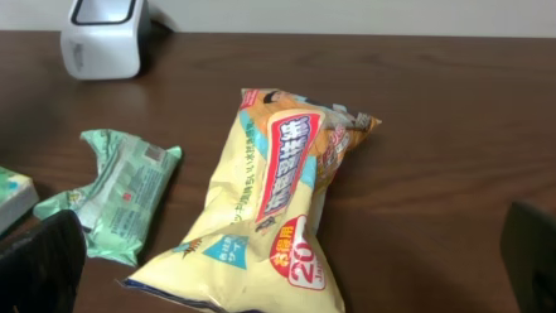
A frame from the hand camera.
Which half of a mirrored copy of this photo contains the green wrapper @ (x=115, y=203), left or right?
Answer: right
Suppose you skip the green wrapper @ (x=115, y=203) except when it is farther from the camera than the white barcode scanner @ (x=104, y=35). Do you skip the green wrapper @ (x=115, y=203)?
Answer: yes
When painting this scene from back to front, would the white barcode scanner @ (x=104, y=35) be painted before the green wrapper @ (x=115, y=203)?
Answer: yes
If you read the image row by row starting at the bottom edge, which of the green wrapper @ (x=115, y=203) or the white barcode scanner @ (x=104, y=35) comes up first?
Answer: the green wrapper
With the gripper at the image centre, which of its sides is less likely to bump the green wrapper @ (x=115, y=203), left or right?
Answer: right
